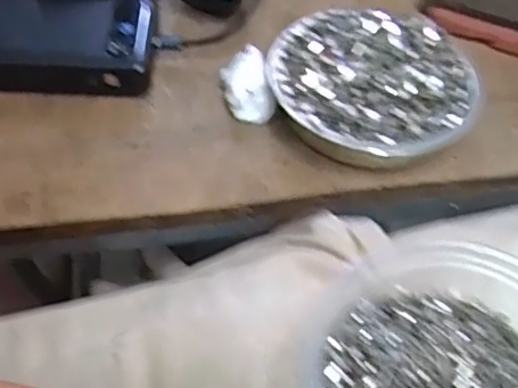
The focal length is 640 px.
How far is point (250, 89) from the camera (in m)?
0.373
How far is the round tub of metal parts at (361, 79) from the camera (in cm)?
38.4
